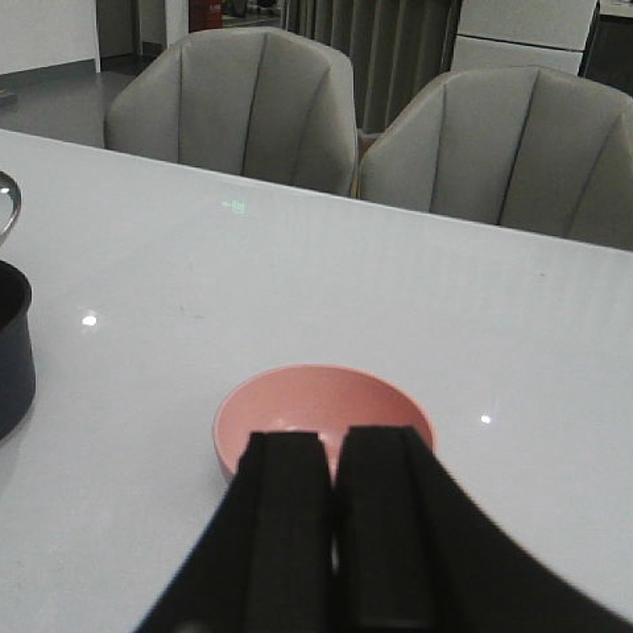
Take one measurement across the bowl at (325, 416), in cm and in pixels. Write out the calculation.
Actual span: about 13.6 cm
Edge pixels: (215, 419), (432, 424)
Apparent span = sqrt((432 - 215)^2 + (424 - 419)^2) = 217 px
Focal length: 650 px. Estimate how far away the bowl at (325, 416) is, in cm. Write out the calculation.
Depth = focal length * actual span / apparent span = 650 * 13.6 / 217 = 40.7 cm
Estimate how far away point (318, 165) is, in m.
1.149
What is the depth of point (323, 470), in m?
0.098
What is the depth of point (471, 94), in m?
1.120
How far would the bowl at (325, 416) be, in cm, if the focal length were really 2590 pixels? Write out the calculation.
Depth = focal length * actual span / apparent span = 2590 * 13.6 / 217 = 162.3 cm
